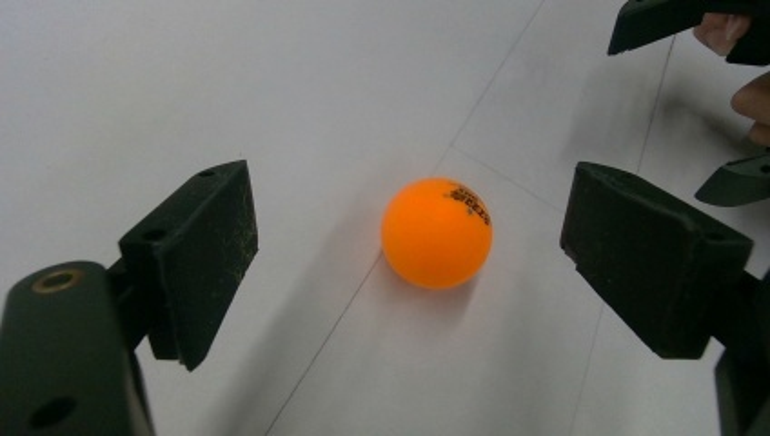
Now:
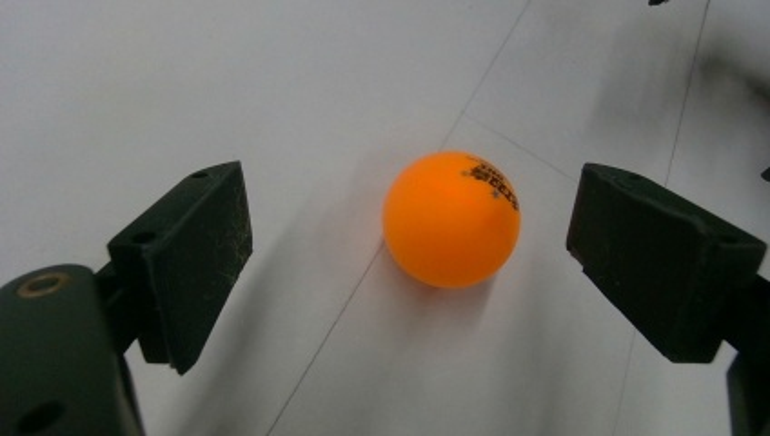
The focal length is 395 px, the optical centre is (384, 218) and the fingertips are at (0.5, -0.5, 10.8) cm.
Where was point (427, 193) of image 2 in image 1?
[417, 210]
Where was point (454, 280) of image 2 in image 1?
[441, 283]
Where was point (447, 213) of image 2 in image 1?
[433, 226]
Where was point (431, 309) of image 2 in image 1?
[422, 308]
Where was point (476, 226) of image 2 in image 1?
[457, 238]
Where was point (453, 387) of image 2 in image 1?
[440, 375]
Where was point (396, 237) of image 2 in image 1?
[393, 246]
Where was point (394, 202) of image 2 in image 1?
[391, 218]
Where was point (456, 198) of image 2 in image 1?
[442, 215]
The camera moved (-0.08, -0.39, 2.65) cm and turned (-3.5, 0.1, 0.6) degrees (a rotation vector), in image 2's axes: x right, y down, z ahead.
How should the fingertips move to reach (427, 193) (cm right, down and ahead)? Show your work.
In image 1: (417, 210)
Lens distortion: small
Corrected for the turn = (417, 210) rotated by (3.5, -0.1, -0.6) degrees = (416, 185)
Disparity in x = 416 - 427 = -11 px
Pixels from centre = 416 - 384 = 32 px
Depth = (focal length × move right - pixels from centre × move ahead) / disparity = (395 × (-0.08) - 32 × 2.65) / (-11) = (-31.6 - 84.8) / (-11) = -116.4 / (-11) = 10.6 cm
Right of the camera = (x - centre x) × depth / focal length = (427 - 384) × 10.6 / 395 = 1.2 cm
Down from the camera = (y - centre y) × depth / focal length = (193 - 218) × 10.6 / 395 = -0.7 cm
From the fingertips = (right, down, depth) - fingertips = (1.2, -0.7, 10.6) - (0.5, -0.5, 10.8) = (0.7, -0.2, -0.2) cm
If I closed now, would that point be between the fingertips? yes
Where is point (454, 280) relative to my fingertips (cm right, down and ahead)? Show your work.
In image 1: (441, 283)
Lens distortion: small
Corrected for the turn = (441, 283) rotated by (3.5, -0.1, -0.6) degrees = (440, 258)
Disparity in y = 258 - 280 = -22 px
Pixels from centre = 258 - 218 = 40 px
Depth = (focal length × move down - pixels from centre × move ahead) / disparity = (395 × (-0.39) - 40 × 2.65) / (-22) = (-154.05 - 106) / (-22) = -260.05 / (-22) = 11.8 cm
Right of the camera = (x - centre x) × depth / focal length = (454 - 384) × 11.8 / 395 = 2.1 cm
Down from the camera = (y - centre y) × depth / focal length = (280 - 218) × 11.8 / 395 = 1.9 cm
From the fingertips = (right, down, depth) - fingertips = (2.1, 1.9, 11.8) - (0.5, -0.5, 10.8) = (1.6, 2.4, 1.0) cm
If I closed now, would that point be between the fingertips? no
